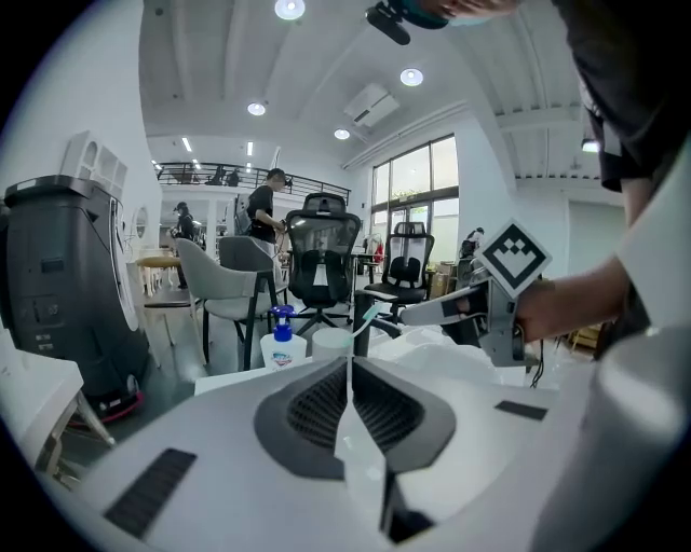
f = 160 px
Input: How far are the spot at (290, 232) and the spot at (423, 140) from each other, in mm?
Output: ~5268 mm
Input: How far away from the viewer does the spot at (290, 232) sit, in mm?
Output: The camera is 1094 mm from the spot at (290, 232).
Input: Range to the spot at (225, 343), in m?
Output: About 1.075 m.
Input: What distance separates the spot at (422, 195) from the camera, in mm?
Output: 4101 mm or so.
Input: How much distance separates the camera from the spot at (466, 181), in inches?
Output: About 112.4 in from the camera.
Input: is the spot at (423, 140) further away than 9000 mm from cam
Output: no
